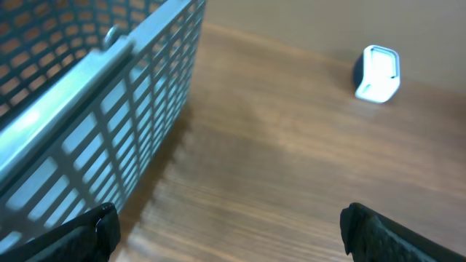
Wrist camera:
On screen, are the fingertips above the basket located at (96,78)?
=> No
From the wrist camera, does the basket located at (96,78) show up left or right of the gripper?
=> Left
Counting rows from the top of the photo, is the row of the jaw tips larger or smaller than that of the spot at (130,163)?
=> Larger
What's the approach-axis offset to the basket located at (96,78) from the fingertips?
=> About 6.2 cm
